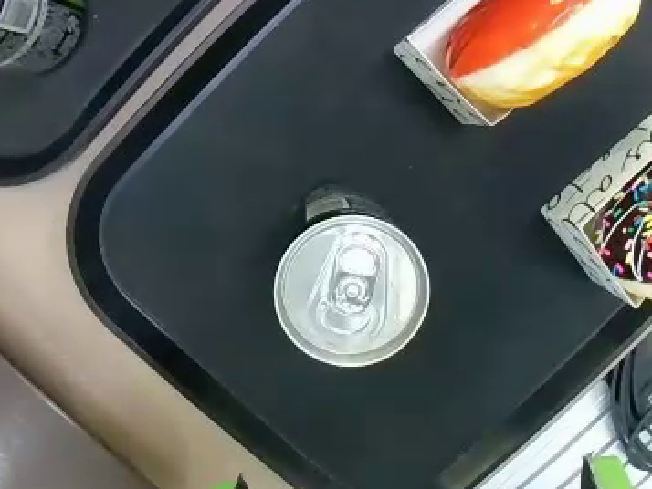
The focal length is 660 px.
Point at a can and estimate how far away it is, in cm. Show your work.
Pixel: (351, 287)
Endpoints: (320, 361), (384, 219)
Span in the image = sqrt((384 - 320)^2 + (361 - 219)^2) = 156 px
True span: about 5.2 cm
Depth = focal length * true span / span in the image = 660 * 5.2 / 156 = 22.0 cm
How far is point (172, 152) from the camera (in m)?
0.309
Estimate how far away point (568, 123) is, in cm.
32.0
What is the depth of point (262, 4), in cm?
29.4
